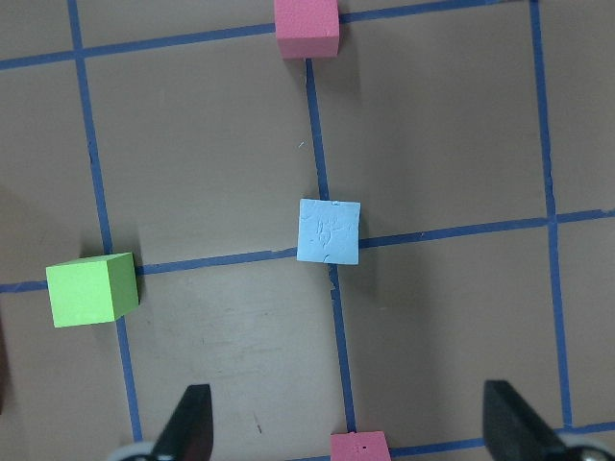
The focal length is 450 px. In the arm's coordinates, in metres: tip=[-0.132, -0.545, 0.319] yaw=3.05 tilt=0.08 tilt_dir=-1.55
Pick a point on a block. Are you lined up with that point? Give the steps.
Block: pixel (92, 290)
Going straight down, the gripper lands at: (327, 275)
Offset right in the image ≈ -0.227 m
Offset up in the image ≈ -0.003 m
Image right, in the arm's axes = (cos(yaw), sin(yaw)) = (cos(3.05), sin(3.05)) = (-0.996, 0.091)
Image up, in the arm's axes = (-sin(yaw), cos(yaw)) = (-0.091, -0.996)
Move = offset right × image right + offset up × image up = -0.227 × (-0.996, 0.091) + (-0.003) × (-0.091, -0.996) = (0.226, -0.018) m
Target = tip + move = (-0.132, -0.545) + (0.226, -0.018) = (0.094, -0.563) m
Length of the move = √(0.226² + (-0.018)²) = 0.227 m
Lined up (within 0.02 m)? 0.227 ≥ 0.02, so no
